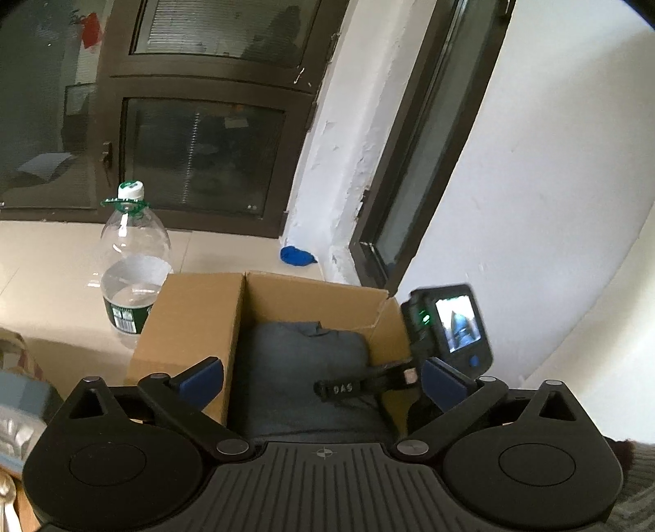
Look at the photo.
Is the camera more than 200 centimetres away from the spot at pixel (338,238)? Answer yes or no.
no
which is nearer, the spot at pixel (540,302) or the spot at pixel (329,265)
the spot at pixel (540,302)
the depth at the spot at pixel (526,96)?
28.8 centimetres
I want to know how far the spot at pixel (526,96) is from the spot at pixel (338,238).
75.6 centimetres
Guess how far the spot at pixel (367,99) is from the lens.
76.2 centimetres
